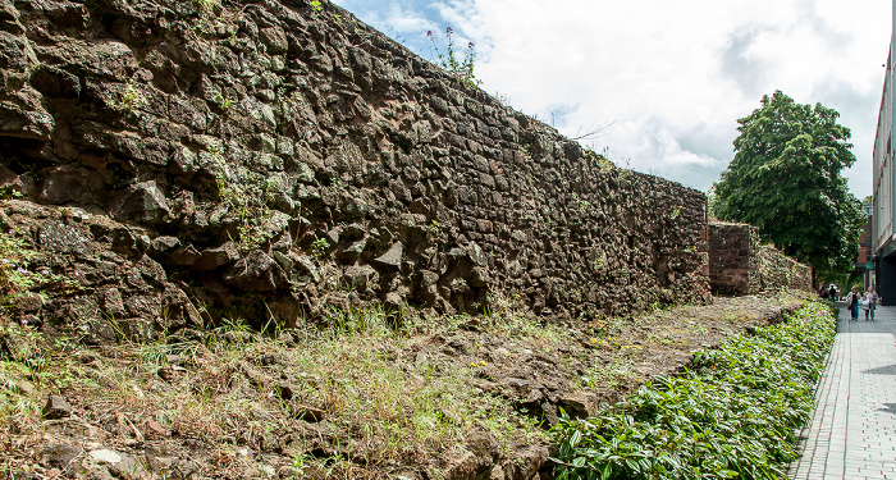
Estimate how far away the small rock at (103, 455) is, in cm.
212.3
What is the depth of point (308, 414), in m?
2.941
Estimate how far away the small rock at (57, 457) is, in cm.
202.1
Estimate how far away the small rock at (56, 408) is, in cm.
233.1
